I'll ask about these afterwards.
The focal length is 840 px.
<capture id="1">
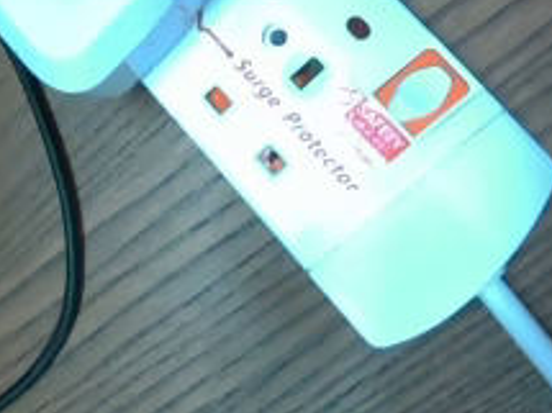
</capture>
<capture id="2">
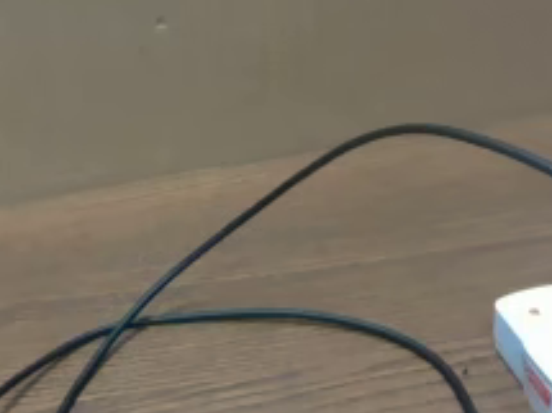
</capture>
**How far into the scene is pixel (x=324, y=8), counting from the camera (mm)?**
605

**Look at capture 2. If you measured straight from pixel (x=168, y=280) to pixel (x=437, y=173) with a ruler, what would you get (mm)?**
215

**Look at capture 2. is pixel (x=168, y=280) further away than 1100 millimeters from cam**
No

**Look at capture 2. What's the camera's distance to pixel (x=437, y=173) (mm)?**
590

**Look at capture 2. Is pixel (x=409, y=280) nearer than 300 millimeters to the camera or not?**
No

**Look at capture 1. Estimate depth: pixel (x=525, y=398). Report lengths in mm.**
252

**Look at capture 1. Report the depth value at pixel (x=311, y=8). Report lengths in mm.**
230

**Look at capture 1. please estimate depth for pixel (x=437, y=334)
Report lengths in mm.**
255

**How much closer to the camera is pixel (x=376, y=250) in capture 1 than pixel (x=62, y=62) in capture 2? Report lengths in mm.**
358

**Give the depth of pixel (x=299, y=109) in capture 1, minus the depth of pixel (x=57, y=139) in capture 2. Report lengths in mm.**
-383

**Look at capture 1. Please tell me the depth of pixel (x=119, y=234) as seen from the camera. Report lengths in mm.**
267

